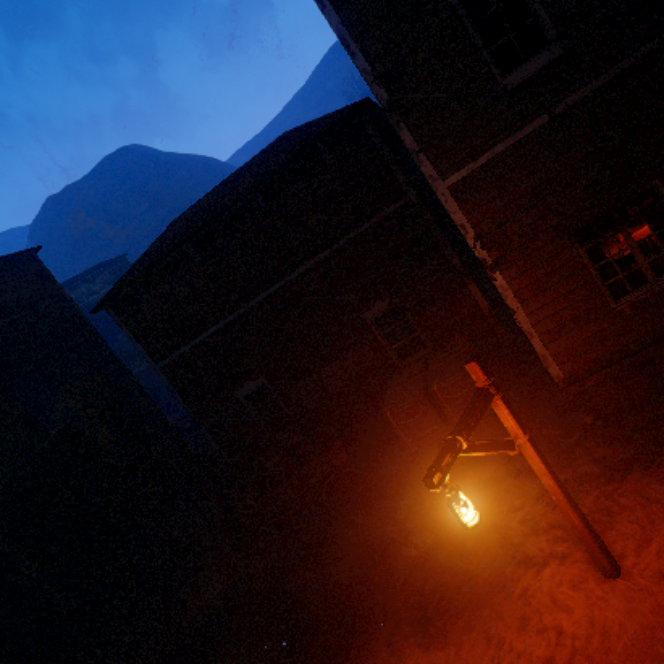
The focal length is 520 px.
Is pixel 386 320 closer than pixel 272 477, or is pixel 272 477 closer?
pixel 272 477

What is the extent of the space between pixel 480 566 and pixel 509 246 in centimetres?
501

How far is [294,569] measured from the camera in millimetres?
11203

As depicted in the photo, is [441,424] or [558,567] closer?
[558,567]

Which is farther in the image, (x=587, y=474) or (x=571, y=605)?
(x=587, y=474)

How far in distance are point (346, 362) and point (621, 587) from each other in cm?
737

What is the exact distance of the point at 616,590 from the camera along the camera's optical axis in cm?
637

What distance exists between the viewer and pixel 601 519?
7.38 metres

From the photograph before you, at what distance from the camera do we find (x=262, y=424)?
1364cm

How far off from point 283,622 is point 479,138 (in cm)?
922

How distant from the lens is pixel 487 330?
11722mm

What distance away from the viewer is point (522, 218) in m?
8.02

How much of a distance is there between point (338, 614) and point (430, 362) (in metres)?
5.20

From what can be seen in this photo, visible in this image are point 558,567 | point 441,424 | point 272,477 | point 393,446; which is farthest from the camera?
point 393,446

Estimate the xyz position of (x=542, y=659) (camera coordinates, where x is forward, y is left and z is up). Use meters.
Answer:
(6.23, -2.50, -3.89)

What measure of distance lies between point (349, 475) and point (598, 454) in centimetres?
507

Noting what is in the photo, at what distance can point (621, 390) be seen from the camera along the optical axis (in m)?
8.79

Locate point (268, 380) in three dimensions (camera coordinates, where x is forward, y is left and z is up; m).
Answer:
(13.17, 1.58, -1.23)

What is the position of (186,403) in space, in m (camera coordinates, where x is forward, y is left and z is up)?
(13.86, 3.85, -1.89)

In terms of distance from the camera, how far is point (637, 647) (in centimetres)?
568

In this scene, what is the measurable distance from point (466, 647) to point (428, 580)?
151cm

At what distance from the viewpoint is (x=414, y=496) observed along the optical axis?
10.7 m

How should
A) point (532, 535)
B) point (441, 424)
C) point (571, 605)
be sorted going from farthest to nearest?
point (441, 424), point (532, 535), point (571, 605)
